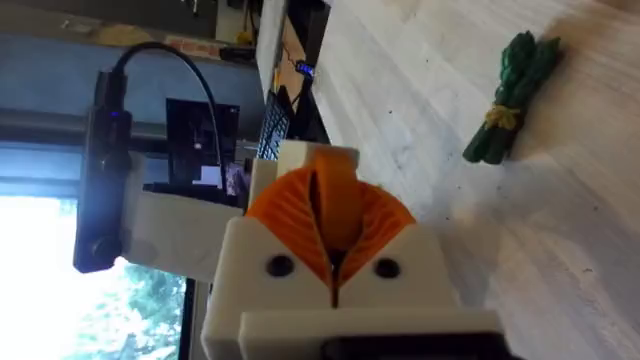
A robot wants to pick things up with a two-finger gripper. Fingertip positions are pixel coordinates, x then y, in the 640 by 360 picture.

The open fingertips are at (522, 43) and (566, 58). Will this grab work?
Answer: Yes

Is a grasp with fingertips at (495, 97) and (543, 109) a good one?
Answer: Yes

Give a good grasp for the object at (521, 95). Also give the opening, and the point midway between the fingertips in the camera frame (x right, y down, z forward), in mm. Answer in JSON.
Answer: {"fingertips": [[482, 117], [529, 150]], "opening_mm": 58, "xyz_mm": [139, -33, 283]}

